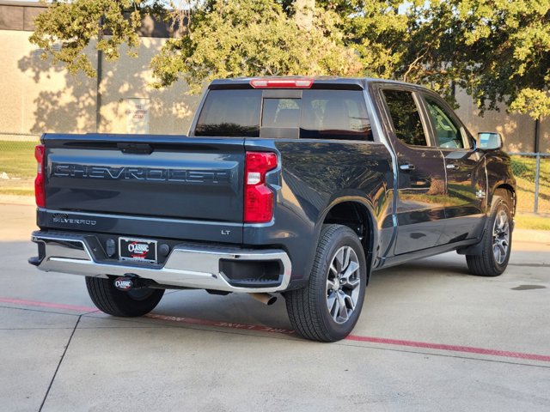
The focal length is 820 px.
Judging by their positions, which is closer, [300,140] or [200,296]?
[300,140]

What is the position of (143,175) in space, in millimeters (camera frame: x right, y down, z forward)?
(-890, -207, 5590)

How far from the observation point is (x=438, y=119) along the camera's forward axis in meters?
8.04

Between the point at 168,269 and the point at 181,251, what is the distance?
18 centimetres

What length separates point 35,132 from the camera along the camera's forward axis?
42.0 metres

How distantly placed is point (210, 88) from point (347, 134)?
4.93ft

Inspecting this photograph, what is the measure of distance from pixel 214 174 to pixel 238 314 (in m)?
2.12

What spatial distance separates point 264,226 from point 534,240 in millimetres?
9156

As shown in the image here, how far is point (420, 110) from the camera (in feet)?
25.2

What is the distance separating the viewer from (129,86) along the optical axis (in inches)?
1612

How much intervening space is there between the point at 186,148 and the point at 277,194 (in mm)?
684

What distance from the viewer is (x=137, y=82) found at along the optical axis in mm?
40781

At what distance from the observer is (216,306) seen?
743 centimetres

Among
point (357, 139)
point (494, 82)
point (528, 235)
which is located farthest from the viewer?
point (494, 82)

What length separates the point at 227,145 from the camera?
17.3 feet

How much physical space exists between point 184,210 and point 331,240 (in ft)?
3.65

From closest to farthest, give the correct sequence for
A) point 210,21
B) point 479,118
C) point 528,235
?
point 528,235 → point 210,21 → point 479,118

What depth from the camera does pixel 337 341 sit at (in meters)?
6.13

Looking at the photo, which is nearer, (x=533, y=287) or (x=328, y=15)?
(x=533, y=287)

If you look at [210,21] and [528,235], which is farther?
[210,21]

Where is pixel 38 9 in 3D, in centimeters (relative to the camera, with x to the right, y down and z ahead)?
(-1192, -989, 4144)

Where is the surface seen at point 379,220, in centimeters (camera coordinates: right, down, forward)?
(84, 11, 663)

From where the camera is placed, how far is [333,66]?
68.1ft
